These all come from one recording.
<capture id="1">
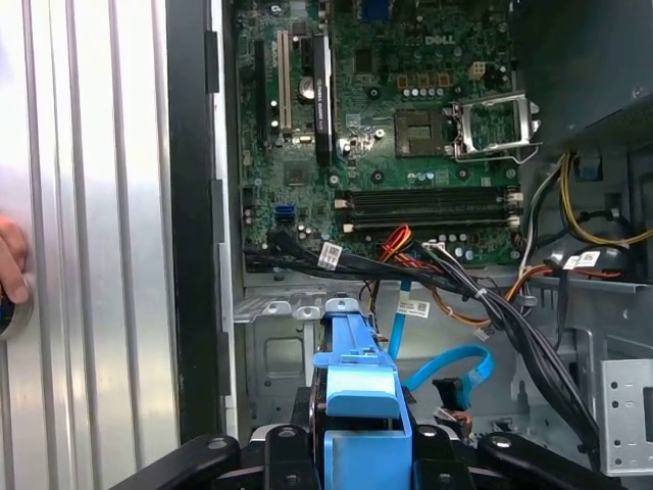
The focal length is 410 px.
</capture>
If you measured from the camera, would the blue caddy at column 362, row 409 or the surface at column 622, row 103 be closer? The blue caddy at column 362, row 409.
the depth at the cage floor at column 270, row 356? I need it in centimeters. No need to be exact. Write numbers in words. Thirty-seven centimetres.
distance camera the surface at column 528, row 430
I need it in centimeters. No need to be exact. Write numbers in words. Thirty-six centimetres.
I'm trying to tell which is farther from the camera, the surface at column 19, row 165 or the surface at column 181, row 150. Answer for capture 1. The surface at column 19, row 165.
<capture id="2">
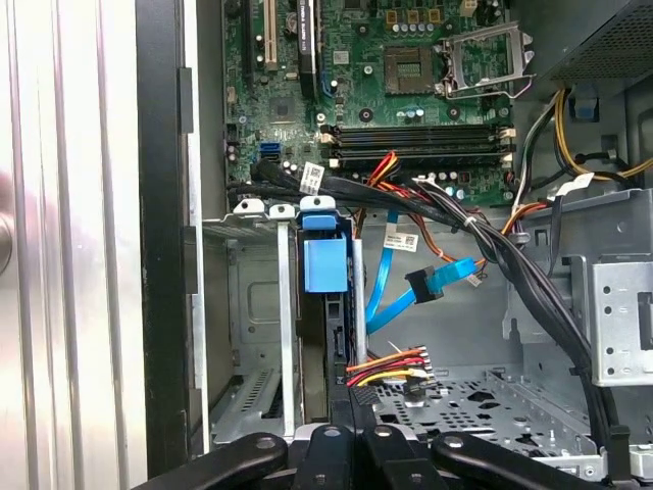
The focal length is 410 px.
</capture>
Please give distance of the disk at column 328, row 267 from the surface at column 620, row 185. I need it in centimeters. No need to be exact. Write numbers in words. Twenty-seven centimetres.
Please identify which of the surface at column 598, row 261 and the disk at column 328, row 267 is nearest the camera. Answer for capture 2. The disk at column 328, row 267.
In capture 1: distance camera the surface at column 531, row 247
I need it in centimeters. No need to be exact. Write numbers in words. Thirty-five centimetres.
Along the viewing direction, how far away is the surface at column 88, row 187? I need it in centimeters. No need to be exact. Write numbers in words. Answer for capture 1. Thirty-seven centimetres.
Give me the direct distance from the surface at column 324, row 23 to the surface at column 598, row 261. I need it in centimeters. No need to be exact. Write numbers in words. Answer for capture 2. Twenty-eight centimetres.
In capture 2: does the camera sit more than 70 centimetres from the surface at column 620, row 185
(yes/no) No.
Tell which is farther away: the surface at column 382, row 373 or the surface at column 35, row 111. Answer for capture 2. The surface at column 35, row 111.
